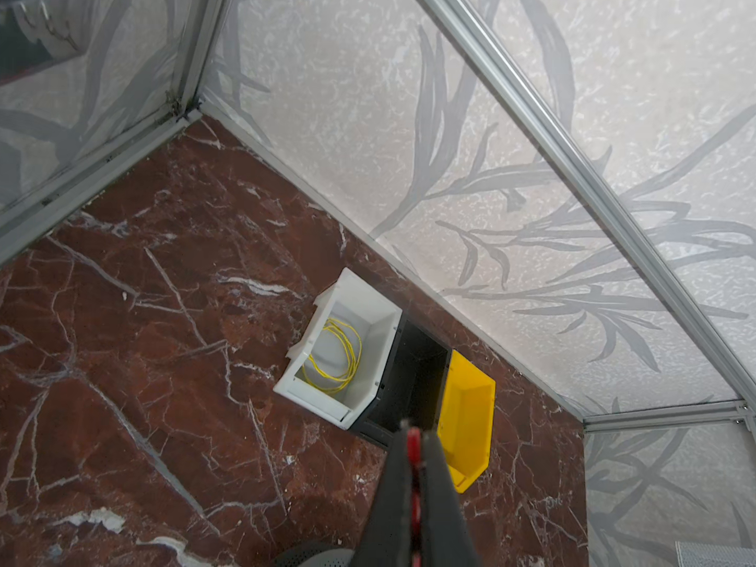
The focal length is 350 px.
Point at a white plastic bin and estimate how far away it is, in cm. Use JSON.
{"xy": [350, 302], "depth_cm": 59.4}
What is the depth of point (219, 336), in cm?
47.1
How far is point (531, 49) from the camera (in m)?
0.438
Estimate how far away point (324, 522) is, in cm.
47.0
